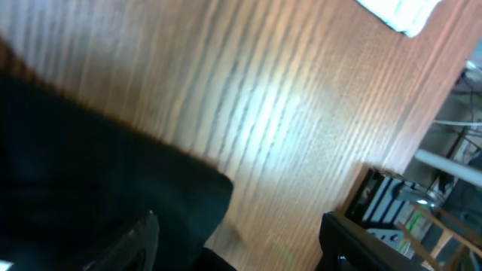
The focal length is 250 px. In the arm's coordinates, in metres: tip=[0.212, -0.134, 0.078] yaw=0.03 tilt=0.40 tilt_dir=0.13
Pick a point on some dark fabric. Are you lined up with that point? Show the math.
Dark fabric: pixel (89, 174)
Going straight down, the gripper lands at: (190, 140)
Error right in the image ≈ -0.063 m
Error up in the image ≈ -0.009 m
Image right, in the arm's axes = (cos(yaw), sin(yaw)) = (cos(0.03), sin(0.03)) = (1.000, 0.030)
Image up, in the arm's axes = (-sin(yaw), cos(yaw)) = (-0.030, 1.000)
Move = error right * image right + error up * image up = -0.063 * (1.000, 0.030) + (-0.009) * (-0.030, 1.000) = (-0.063, -0.011) m
New position = tip + move = (0.212, -0.134) + (-0.063, -0.011) = (0.149, -0.145) m
Distance to move = sqrt((-0.063)^2 + (-0.011)^2) = 0.064 m
Lined up (within 0.02 m)? 0.064 >= 0.02, so no
